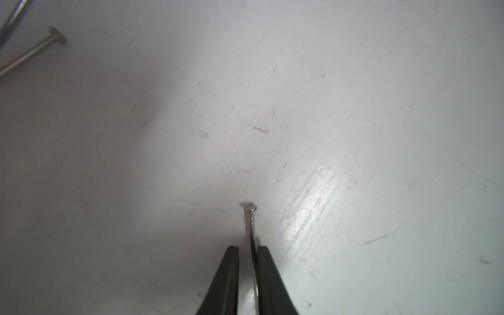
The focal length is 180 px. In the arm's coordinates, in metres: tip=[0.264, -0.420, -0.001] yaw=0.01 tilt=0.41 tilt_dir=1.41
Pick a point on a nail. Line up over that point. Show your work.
Nail: at (253, 241)
Going straight down, the gripper lands at: (249, 254)
Error right in the picture ~ 0.001 m
Error up in the picture ~ 0.012 m
Picture right, in the arm's axes = (cos(yaw), sin(yaw)) = (cos(0.01), sin(0.01)) = (1.000, 0.010)
Picture up, in the arm's axes = (-sin(yaw), cos(yaw)) = (-0.010, 1.000)
Move = error right * picture right + error up * picture up = 0.001 * (1.000, 0.010) + 0.012 * (-0.010, 1.000) = (0.001, 0.012) m
New position = tip + move = (0.264, -0.420) + (0.001, 0.012) = (0.265, -0.408) m
Distance to move = sqrt(0.001**2 + 0.012**2) = 0.012 m
Lined up before moving (within 0.02 m)? 0.012 < 0.02, so yes
